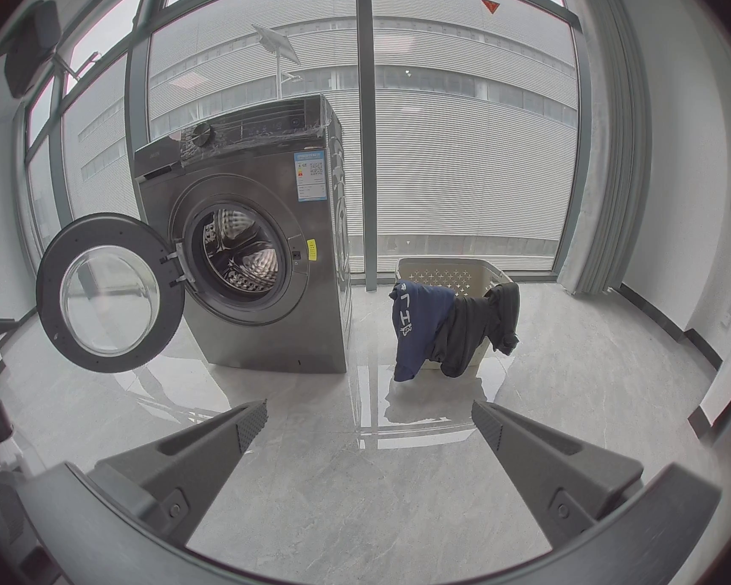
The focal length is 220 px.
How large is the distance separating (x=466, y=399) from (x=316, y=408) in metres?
0.502

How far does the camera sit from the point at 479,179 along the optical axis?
1155 mm

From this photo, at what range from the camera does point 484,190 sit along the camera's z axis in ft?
3.905

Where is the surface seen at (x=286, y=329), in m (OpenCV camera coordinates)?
(-0.246, 0.115, 0.666)

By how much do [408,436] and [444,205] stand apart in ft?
3.968

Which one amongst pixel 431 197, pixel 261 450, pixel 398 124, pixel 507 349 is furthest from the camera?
pixel 431 197

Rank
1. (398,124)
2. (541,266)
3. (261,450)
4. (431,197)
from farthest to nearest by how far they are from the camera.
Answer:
(541,266), (431,197), (398,124), (261,450)

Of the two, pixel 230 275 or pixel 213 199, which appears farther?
pixel 230 275

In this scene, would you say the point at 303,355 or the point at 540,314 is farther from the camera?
the point at 540,314

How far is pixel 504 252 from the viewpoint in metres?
1.396

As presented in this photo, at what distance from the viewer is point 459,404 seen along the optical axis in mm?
652

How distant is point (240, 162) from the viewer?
1.387 ft

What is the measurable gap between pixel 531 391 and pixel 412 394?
0.450m

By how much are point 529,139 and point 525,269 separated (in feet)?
3.047

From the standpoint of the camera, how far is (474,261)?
0.821 m

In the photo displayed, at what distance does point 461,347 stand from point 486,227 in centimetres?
102.0

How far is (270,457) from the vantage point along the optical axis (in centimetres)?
50.7

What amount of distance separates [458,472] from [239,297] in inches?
32.53

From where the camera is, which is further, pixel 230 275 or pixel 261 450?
pixel 230 275

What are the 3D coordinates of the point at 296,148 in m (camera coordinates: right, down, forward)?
(-0.150, -0.312, 0.416)

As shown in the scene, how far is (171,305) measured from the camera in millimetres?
528

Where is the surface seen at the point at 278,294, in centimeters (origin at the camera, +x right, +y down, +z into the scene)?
(-24.9, 0.6, 60.6)

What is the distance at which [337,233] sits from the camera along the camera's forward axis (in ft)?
1.883
